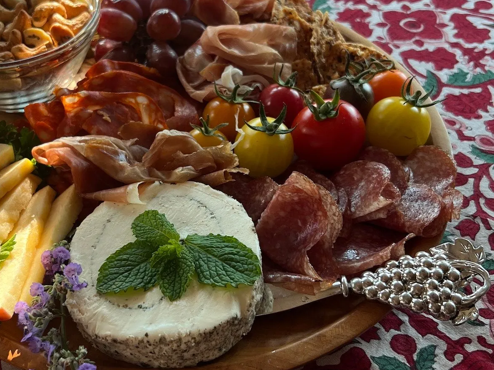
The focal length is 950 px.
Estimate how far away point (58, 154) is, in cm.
58.5
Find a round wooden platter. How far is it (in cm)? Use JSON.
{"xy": [248, 354], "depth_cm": 50.8}
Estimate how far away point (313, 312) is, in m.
0.534
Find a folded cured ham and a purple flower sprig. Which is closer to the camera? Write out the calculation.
Folded cured ham: pixel (135, 161), depth ~ 59.1 cm
Purple flower sprig: pixel (64, 364), depth ~ 47.6 cm
Depths: 47.6 < 59.1
Closer to the camera: purple flower sprig
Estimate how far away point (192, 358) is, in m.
0.498
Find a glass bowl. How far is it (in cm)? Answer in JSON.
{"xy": [18, 72], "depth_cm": 65.4}
